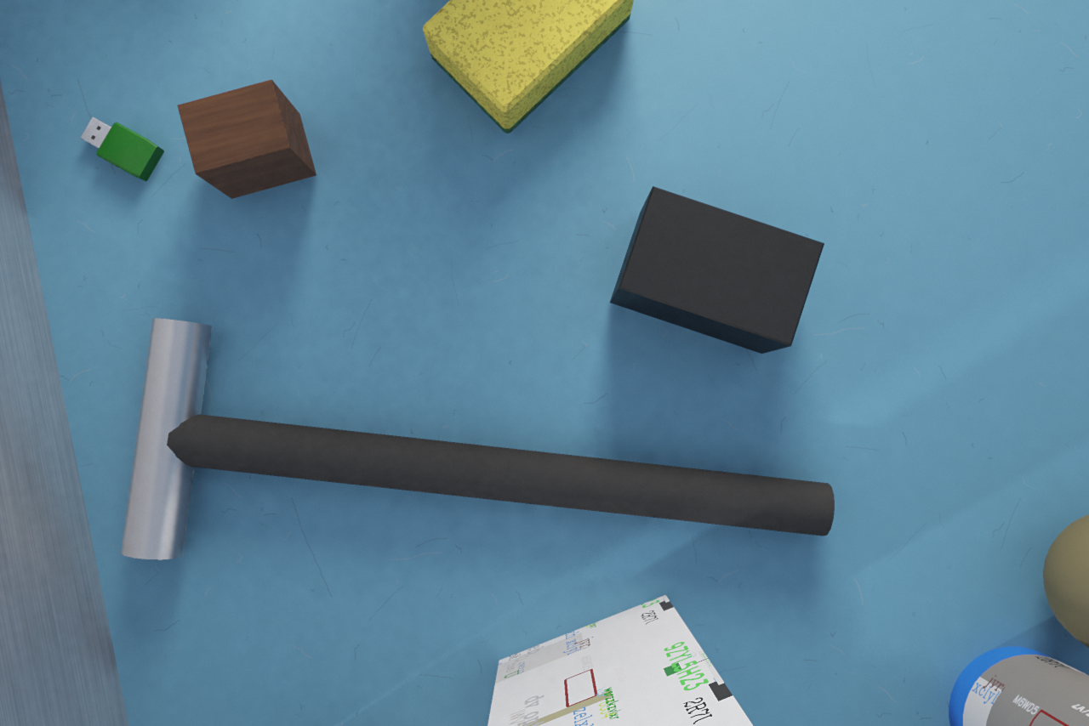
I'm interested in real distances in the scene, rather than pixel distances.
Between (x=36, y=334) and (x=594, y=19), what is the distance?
0.30 meters

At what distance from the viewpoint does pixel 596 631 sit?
0.42 m

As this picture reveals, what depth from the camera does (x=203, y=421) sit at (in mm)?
424

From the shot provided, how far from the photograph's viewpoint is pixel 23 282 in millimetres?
432

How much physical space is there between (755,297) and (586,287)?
9.0cm

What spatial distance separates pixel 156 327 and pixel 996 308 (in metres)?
0.40

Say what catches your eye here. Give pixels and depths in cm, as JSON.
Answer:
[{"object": "box", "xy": [716, 272], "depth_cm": 39.4}, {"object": "plug", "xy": [123, 148], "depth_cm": 44.2}]

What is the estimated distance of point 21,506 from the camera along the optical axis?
39.0 centimetres

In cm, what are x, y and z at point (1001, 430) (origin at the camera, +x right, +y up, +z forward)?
(22.3, -3.3, 44.4)

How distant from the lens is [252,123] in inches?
15.88

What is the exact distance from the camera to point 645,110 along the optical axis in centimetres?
45.3

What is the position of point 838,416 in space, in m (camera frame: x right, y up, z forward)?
(0.144, -0.026, 0.445)

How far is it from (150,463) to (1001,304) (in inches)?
16.29

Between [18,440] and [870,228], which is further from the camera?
[870,228]

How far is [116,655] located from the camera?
0.44 meters

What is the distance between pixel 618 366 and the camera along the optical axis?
44.6cm

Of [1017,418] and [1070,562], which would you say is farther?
[1017,418]

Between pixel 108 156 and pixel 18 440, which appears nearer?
pixel 18 440
